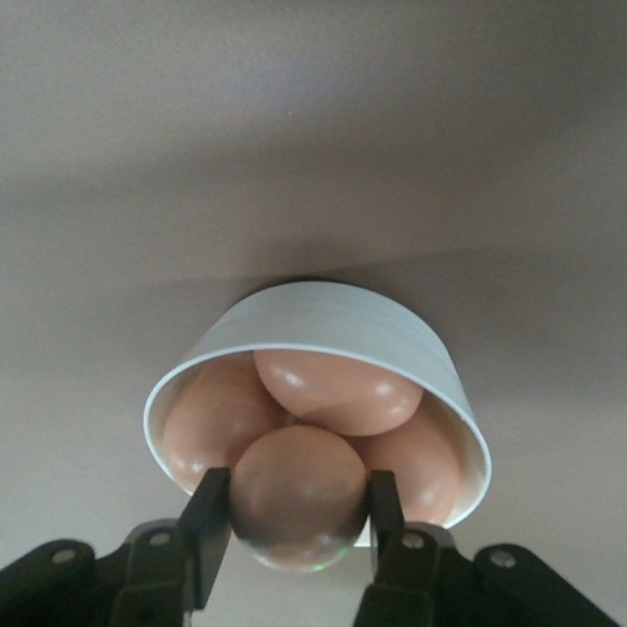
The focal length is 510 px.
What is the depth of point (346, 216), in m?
0.162
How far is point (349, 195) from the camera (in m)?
0.157
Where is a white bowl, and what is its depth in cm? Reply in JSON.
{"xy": [323, 316], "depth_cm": 14.9}
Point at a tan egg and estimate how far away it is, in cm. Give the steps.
Location: (349, 397)
Edges: (259, 370), (410, 415)
Size in the image = √((410 − 259)² + (415 − 370)²) = 158 px
Actual size ≈ 5.0 cm
Distance = focal length × actual size / size in the image = 510 × 5.0 / 158 = 16.1 cm
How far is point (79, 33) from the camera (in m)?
0.136
